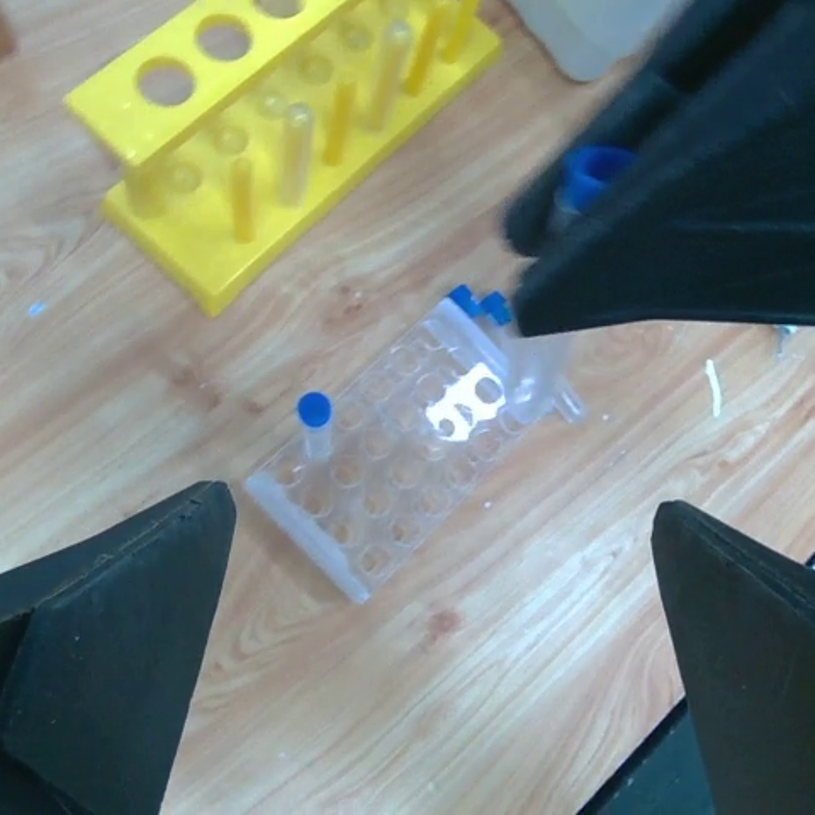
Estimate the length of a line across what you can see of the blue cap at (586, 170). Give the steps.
Physical size ≈ 1.2 cm
Endpoints: (562, 195), (610, 147)
Size in the image = √((610 - 562)² + (195 - 147)²) = 68 px
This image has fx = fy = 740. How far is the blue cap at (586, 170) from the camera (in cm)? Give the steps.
Depth = focal length × physical size / size in the image = 740 × 1.2 / 68 = 13.1 cm
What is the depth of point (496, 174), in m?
0.421
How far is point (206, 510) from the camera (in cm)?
13.5
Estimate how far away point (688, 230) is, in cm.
12.0
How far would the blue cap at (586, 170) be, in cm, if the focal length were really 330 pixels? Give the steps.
Depth = focal length × physical size / size in the image = 330 × 1.2 / 68 = 5.8 cm
